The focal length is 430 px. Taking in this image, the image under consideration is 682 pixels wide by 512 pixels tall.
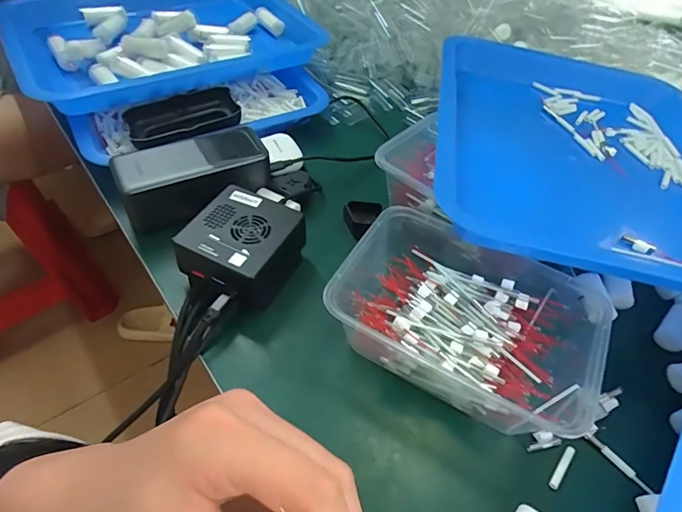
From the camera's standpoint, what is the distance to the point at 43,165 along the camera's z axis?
770 millimetres

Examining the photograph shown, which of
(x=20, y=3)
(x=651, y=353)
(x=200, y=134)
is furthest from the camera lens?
(x=20, y=3)

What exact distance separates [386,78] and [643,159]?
1.011 feet

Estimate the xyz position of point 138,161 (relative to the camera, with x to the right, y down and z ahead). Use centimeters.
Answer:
(-17.0, -7.9, 36.1)

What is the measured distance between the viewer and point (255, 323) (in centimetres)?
33.6

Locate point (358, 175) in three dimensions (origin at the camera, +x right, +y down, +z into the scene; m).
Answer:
(0.019, -0.086, 0.459)

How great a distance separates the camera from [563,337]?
311 mm

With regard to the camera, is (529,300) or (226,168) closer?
(529,300)

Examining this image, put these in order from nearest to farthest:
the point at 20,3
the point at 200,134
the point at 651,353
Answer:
the point at 651,353, the point at 200,134, the point at 20,3

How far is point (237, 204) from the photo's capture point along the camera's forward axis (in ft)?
1.141

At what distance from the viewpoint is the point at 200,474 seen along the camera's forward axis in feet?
0.436

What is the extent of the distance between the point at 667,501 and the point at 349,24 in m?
0.617

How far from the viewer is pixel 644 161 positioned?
1.322ft

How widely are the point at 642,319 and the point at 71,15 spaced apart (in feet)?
2.281

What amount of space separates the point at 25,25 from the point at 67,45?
0.504 ft

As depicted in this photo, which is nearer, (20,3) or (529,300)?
(529,300)

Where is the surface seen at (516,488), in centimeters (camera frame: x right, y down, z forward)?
(11.1, 14.7, 27.2)

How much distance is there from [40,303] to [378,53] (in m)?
0.908

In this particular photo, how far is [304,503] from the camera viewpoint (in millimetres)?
129

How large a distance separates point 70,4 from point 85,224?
79.1 centimetres

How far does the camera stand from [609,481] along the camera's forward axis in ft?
0.901

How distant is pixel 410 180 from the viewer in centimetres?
36.8
